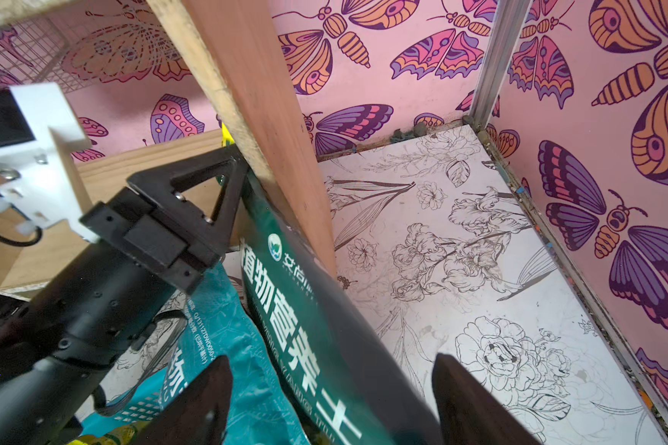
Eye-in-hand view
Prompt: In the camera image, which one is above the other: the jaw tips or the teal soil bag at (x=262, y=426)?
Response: The jaw tips.

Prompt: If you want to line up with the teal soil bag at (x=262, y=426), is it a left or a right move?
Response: Left.

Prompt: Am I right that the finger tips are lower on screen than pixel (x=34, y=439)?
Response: No.

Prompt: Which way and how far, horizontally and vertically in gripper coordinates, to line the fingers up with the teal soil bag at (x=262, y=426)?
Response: Left 5.0cm, down 10.9cm.

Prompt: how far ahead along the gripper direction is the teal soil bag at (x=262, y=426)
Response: 3.8cm.

